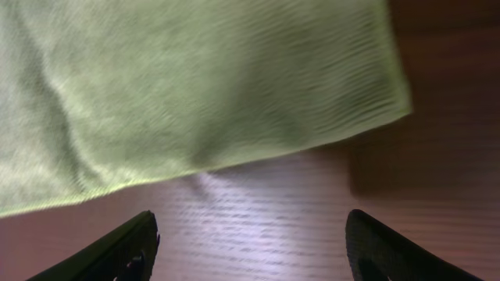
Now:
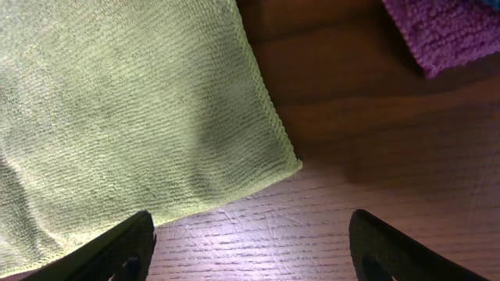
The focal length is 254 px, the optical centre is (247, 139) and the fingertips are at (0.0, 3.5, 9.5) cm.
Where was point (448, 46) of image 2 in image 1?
out of view
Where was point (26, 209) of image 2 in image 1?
[70, 136]
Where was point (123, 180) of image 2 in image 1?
[184, 113]
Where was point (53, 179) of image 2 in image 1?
[102, 105]
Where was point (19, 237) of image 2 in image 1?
[62, 166]
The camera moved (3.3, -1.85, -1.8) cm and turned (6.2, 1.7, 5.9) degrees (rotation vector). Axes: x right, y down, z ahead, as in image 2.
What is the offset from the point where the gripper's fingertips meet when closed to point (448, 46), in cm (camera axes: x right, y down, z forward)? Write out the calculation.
In image 1: out of view, so can't triangulate
Depth by eye ≈ 8.7 cm
Right of the camera = (x − centre x) × depth / focal length = (448 − 247) × 8.7 / 254 = 6.9 cm
Down from the camera = (y − centre y) × depth / focal length = (46 − 139) × 8.7 / 254 = -3.2 cm
From the fingertips = (right, down, depth) − fingertips = (6.9, -3.2, 8.7) − (0.0, 3.5, 9.5) = (6.9, -6.7, -0.8) cm
Would the fingertips close on that exact spot? no
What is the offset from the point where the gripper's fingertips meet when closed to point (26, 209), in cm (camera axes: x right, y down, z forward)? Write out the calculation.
In image 1: (70, 136)
Lens distortion: small
With the camera's turn undone = (70, 136) rotated by (-6.2, -1.7, -5.9) degrees = (59, 183)
Parallax in x = 59 − 26 = 33 px
Pixels from centre = 59 − 247 = -188 px
Depth = (focal length × move right − pixels from centre × move ahead) / parallax = (254 × 3.3 − (-188) × (-1.8)) / 33 = (838.2 − 338.4) / 33 = 499.8 / 33 = 15.1 cm
Right of the camera ≈ -13.3 cm
Down from the camera ≈ 4.3 cm
From the fingertips = (right, down, depth) − fingertips = (-13.3, 4.3, 15.1) − (0.0, 3.5, 9.5) = (-13.3, 0.8, 5.6) cm
Would the fingertips close on that exact spot? no
